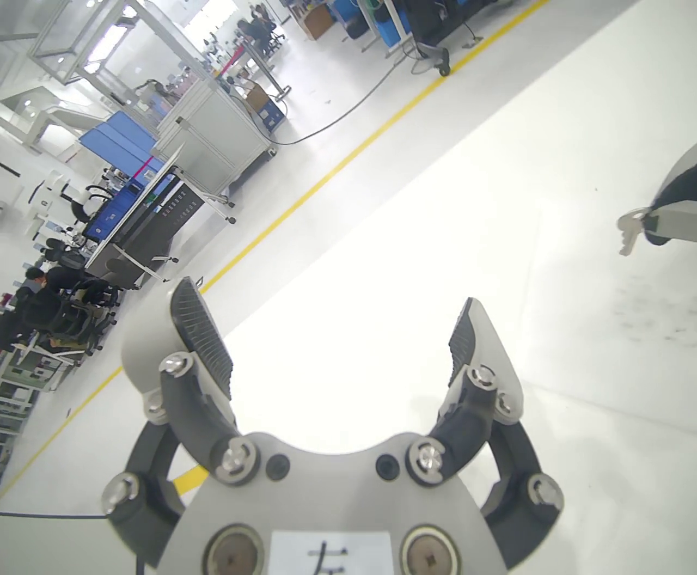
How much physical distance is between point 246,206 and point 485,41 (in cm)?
232.6

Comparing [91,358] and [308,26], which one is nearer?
[91,358]

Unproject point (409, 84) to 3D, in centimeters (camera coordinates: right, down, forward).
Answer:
(53.4, -155.7, 192.7)

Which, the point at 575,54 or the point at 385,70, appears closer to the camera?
the point at 575,54

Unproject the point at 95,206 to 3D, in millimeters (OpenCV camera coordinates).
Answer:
(-3023, -1008, 3060)

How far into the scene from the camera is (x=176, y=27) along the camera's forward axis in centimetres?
226.3

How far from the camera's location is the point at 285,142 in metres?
2.84

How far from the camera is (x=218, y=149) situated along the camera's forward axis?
269.3cm

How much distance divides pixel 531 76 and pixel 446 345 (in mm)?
1798

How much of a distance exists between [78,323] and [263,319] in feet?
15.19

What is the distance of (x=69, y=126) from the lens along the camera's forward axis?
526.8 cm

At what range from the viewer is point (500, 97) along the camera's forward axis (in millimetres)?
1346

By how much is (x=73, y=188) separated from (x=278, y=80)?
3.55m

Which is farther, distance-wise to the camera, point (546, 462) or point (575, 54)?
point (575, 54)

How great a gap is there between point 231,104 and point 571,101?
299.7cm

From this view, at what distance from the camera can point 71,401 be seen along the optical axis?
3.13m

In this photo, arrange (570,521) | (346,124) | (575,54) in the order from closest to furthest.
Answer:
1. (570,521)
2. (575,54)
3. (346,124)

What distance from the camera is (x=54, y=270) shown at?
3444mm

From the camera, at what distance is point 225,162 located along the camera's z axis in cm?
279.0

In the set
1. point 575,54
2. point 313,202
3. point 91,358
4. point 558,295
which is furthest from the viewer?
point 91,358

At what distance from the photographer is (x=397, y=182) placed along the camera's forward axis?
151.3 centimetres

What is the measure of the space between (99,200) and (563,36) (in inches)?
182.19

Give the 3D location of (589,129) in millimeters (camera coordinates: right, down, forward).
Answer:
(301, -190, 286)
